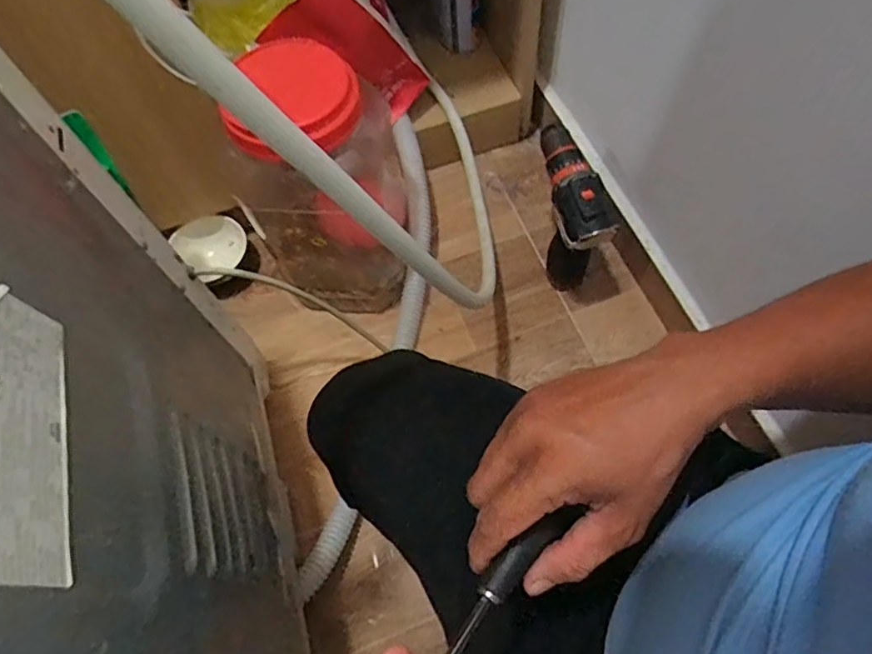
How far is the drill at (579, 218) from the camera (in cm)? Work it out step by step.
Edges: (560, 124), (568, 291)
Real size ~ 22.6 cm
Size in the image = sqrt((568 - 560)**2 + (291 - 124)**2) = 167 px
Focal length ~ 600 px
Distance from the camera = focal length * real size / size in the image = 600 * 22.6 / 167 = 81.2 cm
